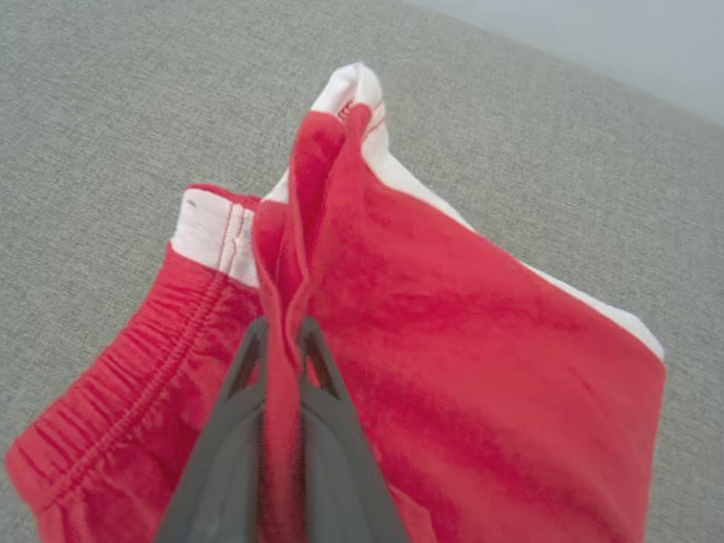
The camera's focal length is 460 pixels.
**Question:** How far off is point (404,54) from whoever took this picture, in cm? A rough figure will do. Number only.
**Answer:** 26

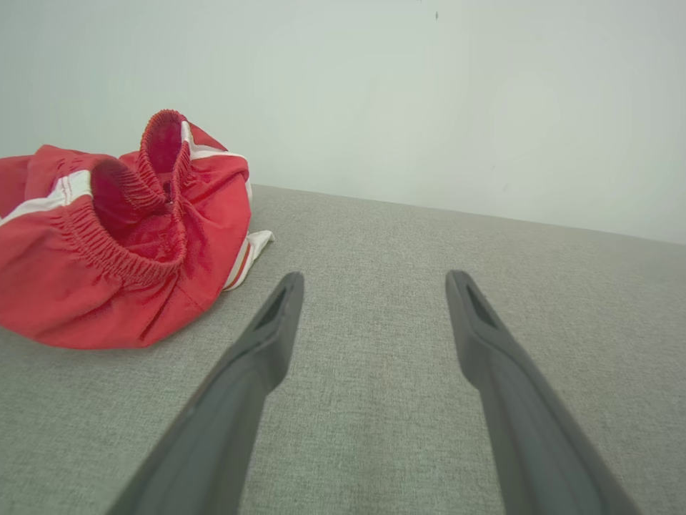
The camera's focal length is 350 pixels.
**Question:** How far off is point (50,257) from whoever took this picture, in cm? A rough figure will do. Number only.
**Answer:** 19

